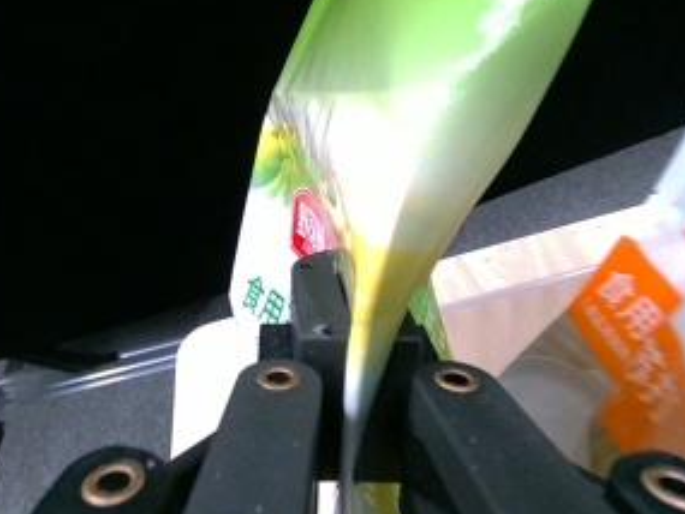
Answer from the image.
Pixel column 594, row 459 has a depth from the camera of 18.2 cm.
The distance from pixel column 638, row 145 to the orange label seen at column 647, row 349 is 97.3 cm.
The orange label seen at column 647, row 349 lies at roughly 17.7 cm from the camera.
Out of pixel column 638, row 145 and pixel column 400, row 397, closest to the camera is pixel column 400, row 397.
